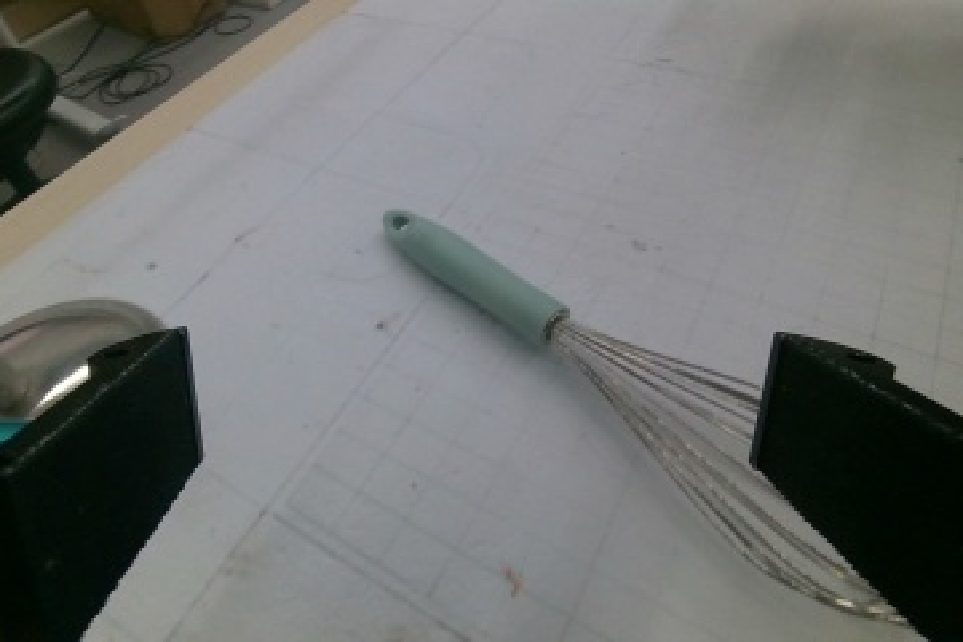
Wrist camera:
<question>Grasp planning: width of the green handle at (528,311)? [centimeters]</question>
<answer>2.1 cm</answer>
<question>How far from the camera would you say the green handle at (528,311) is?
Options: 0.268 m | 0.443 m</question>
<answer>0.268 m</answer>
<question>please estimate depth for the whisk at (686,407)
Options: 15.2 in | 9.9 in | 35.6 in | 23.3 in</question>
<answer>9.9 in</answer>
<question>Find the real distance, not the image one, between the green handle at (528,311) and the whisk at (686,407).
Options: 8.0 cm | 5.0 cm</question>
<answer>8.0 cm</answer>
